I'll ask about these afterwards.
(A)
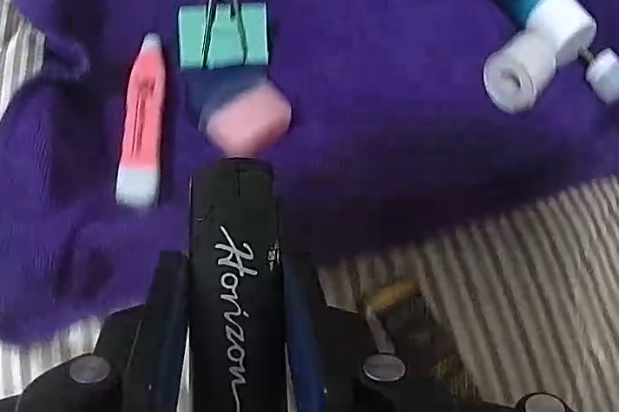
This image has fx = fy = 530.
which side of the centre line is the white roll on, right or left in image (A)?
right

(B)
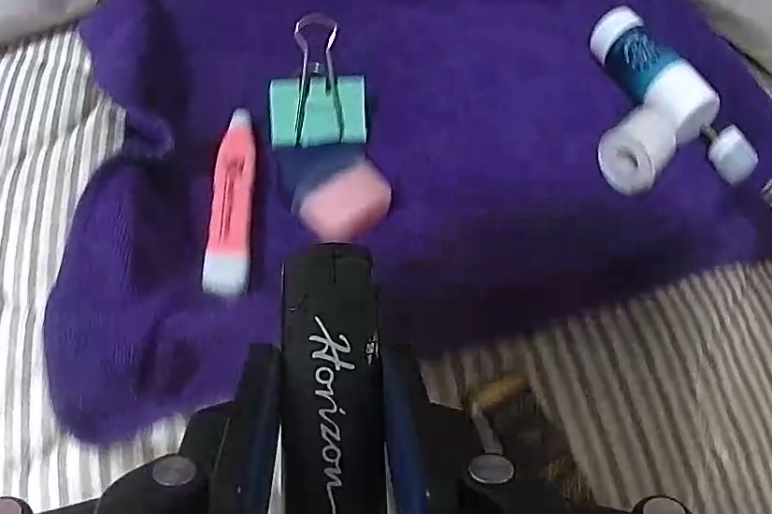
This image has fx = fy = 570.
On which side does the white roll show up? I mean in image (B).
right

